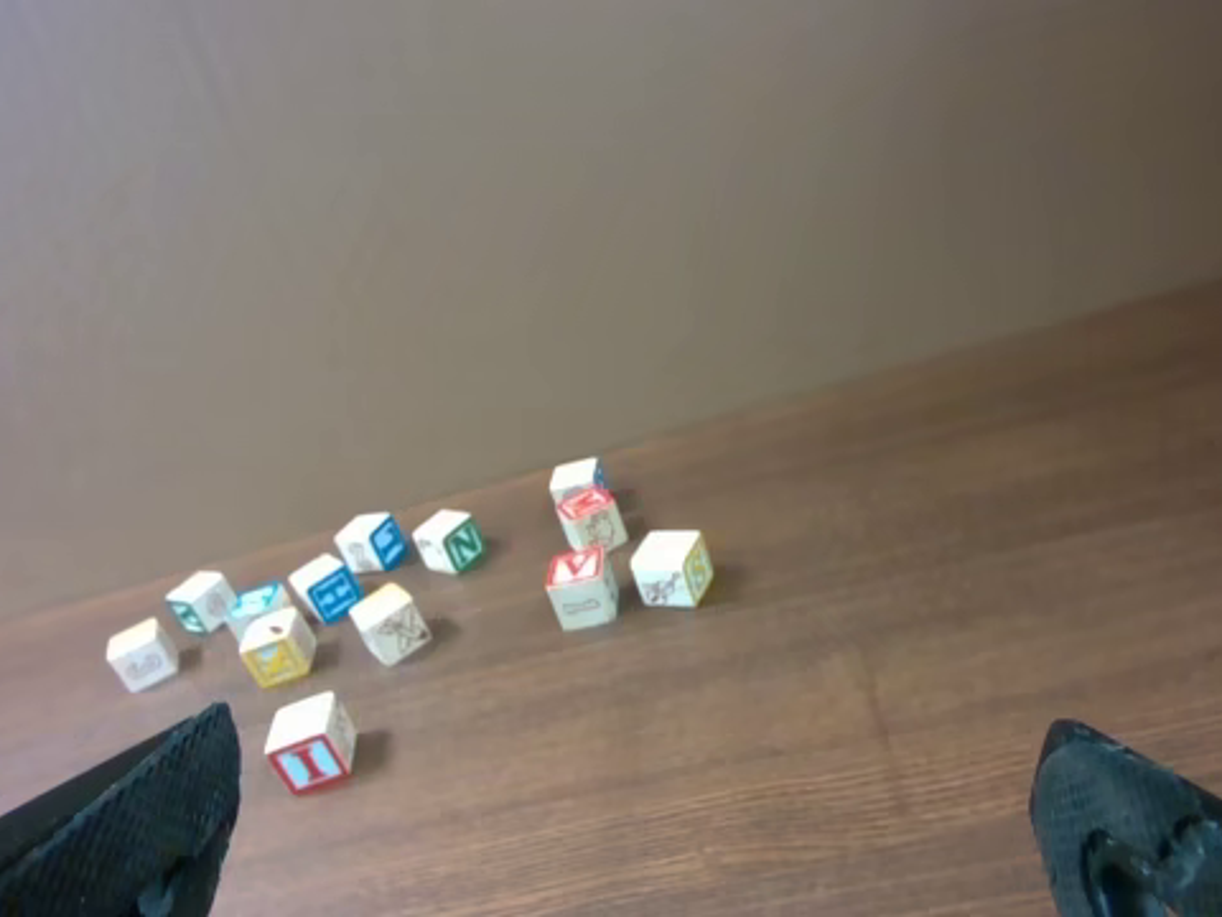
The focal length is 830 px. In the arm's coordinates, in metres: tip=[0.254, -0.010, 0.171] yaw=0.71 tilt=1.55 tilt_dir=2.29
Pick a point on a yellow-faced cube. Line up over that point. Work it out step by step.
Yellow-faced cube: pixel (278, 640)
Spot straight below the gripper: below the image
Error right in the image ≈ -0.264 m
Error up in the image ≈ 0.309 m
Image right, in the arm's axes = (cos(yaw), sin(yaw)) = (cos(0.71), sin(0.71)) = (0.758, 0.652)
Image up, in the arm's axes = (-sin(yaw), cos(yaw)) = (-0.652, 0.758)
Move = error right × image right + error up × image up = -0.264 × (0.758, 0.652) + 0.309 × (-0.652, 0.758) = (-0.402, 0.062) m
Goal = tip + move = (0.254, -0.010) + (-0.402, 0.062) = (-0.148, 0.052) m
Distance to move = √((-0.402)² + 0.062²) = 0.407 m
Lined up to begin with (within 0.02 m)? 0.407 ≥ 0.02, so no
